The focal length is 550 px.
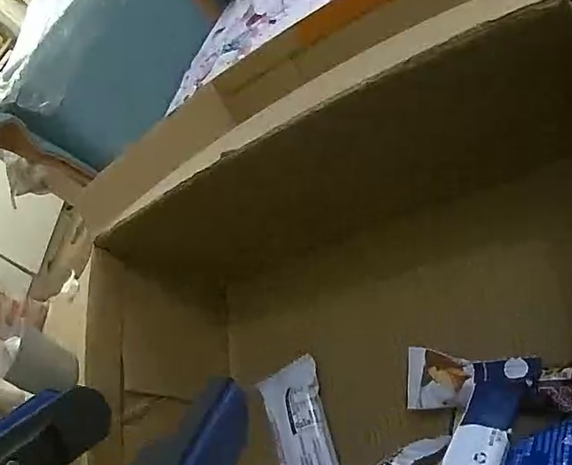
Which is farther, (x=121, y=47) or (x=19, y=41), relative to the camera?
(x=19, y=41)

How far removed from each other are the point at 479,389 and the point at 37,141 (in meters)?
0.554

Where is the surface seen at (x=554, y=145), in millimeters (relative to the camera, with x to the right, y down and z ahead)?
(113, -38, 211)

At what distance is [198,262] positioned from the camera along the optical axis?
12.77 inches

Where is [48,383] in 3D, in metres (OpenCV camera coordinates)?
(-0.817, 0.486, 1.666)

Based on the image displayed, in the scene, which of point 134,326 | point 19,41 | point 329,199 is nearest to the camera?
point 329,199

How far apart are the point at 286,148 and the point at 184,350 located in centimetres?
16.3

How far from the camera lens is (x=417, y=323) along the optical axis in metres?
0.259

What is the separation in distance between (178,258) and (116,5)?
0.551m

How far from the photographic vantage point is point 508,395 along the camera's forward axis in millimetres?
187

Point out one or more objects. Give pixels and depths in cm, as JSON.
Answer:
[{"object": "narrow blue-and-white stick pack", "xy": [478, 463], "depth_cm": 16.7}]

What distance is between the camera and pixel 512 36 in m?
0.157

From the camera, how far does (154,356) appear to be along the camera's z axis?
0.311 meters

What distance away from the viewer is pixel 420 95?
18.9 centimetres

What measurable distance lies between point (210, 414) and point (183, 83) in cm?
73.4

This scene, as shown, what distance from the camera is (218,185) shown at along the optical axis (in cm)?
24.9

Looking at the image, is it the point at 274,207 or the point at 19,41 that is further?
the point at 19,41

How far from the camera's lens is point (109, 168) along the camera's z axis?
33.2 cm
